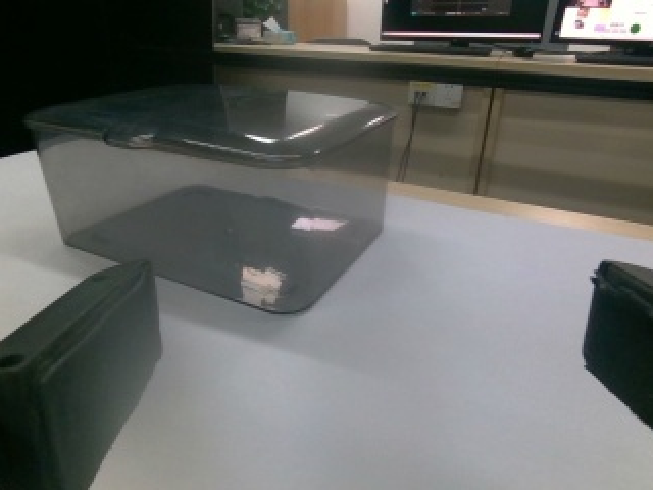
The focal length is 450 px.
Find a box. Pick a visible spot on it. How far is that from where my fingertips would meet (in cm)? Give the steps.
Where the fingertips would meet: at (364, 270), depth ≈ 11.2 cm
Box: at (215, 184), depth ≈ 24.9 cm
Forward = object depth - fingertip depth = 24.9 - 11.2 = 13.7 cm
Right of the fingertips ≈ -7.3 cm
Down from the fingertips ≈ -4.0 cm
Straight-line distance = √(forward² + right² + down²) = √(13.7² + (-7.3)² + (-4.0)²) = 16.0 cm
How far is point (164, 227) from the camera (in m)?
0.284
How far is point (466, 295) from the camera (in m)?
0.298
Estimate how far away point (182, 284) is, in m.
0.301
